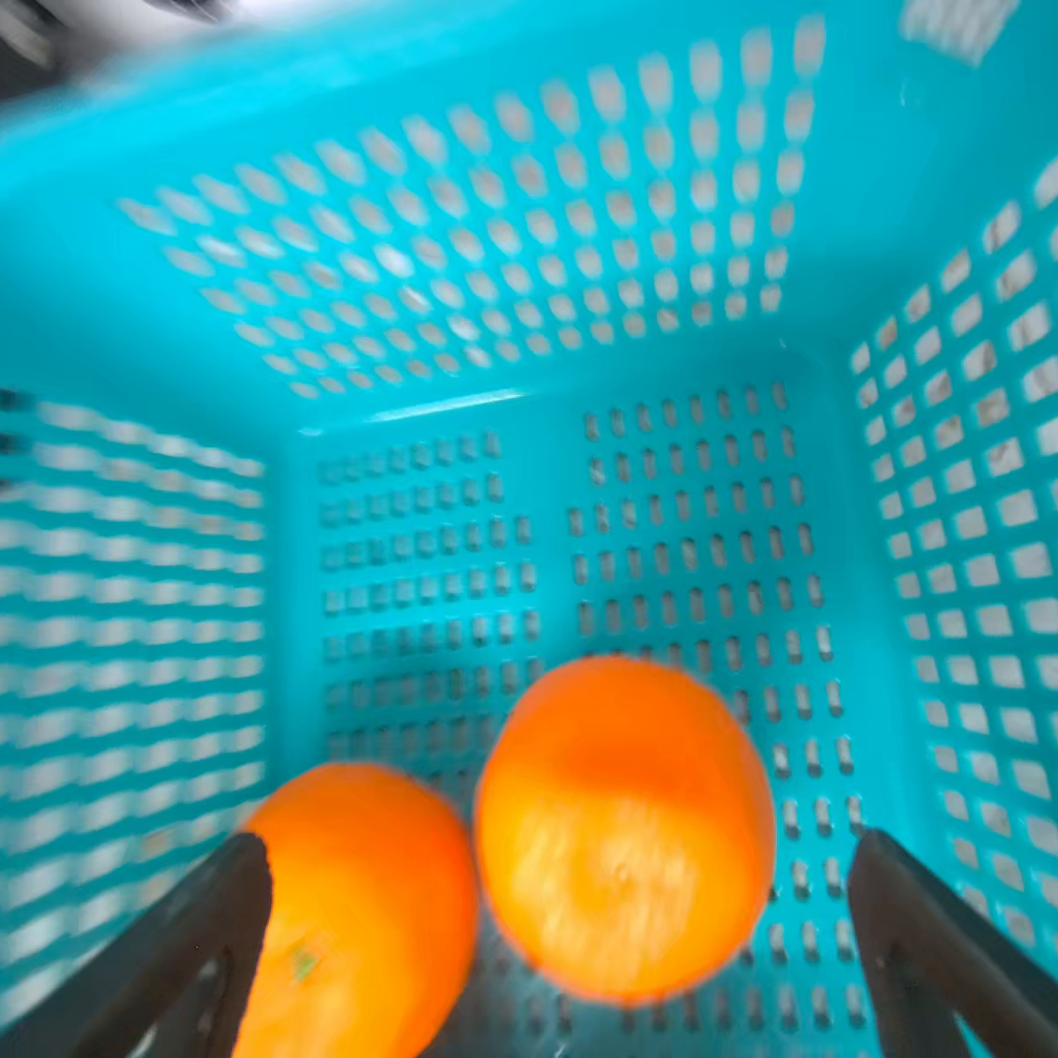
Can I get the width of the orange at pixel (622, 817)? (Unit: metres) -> 0.068 metres
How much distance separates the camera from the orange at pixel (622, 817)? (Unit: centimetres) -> 12.6 centimetres
